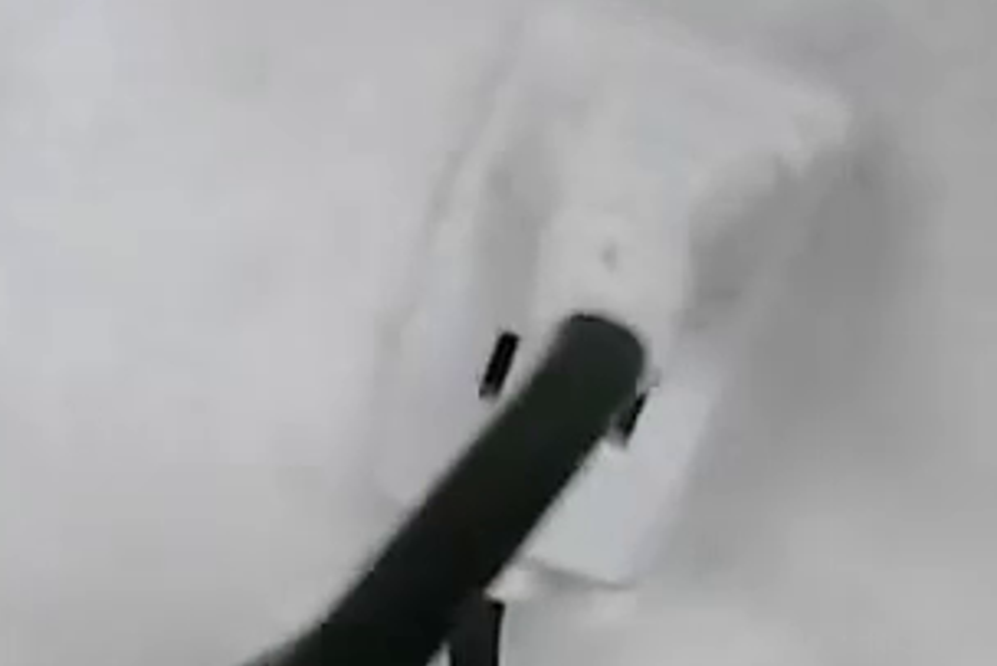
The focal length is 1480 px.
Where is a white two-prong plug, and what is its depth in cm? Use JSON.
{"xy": [634, 185], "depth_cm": 14.1}
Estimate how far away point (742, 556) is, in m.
0.161
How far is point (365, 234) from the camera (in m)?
0.155
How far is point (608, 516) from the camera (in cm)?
15.9
